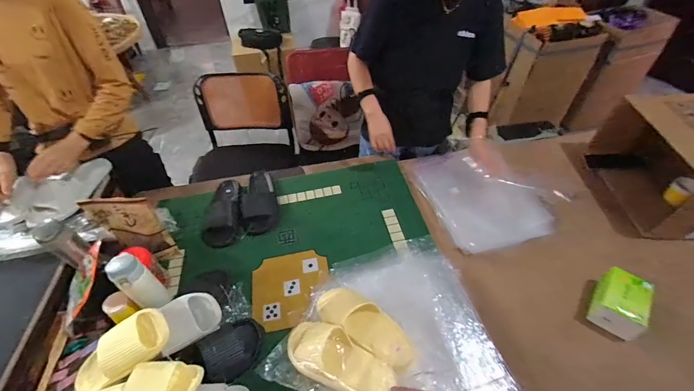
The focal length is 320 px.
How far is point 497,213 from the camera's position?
979mm

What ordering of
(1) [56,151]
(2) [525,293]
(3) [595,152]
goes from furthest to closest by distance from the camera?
(3) [595,152]
(1) [56,151]
(2) [525,293]

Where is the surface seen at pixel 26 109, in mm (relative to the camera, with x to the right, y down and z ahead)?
(-918, -246, 917)

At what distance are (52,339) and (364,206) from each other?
0.852 meters

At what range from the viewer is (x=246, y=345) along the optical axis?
72.5cm

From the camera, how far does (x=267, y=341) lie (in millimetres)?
741

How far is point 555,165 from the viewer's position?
111.6cm

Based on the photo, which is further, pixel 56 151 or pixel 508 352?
pixel 56 151

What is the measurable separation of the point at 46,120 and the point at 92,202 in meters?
0.384

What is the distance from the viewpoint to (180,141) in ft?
7.231

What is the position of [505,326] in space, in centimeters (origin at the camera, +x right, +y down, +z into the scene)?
(41.0, 33.8, 82.6)

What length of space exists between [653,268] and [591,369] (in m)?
0.409

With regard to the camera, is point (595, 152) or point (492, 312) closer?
point (492, 312)

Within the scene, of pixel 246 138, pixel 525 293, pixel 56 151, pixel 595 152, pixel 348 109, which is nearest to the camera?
pixel 525 293

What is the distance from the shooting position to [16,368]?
0.673 metres

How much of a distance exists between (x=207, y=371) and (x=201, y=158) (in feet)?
3.587

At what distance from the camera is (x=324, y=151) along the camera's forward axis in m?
1.503

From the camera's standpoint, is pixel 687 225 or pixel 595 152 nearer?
pixel 687 225

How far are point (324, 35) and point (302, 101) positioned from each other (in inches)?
36.55

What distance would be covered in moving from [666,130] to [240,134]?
6.662 ft

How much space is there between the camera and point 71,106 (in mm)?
923

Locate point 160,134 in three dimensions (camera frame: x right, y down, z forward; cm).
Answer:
(-127.8, -41.8, 219.6)

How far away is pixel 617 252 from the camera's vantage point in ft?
3.036
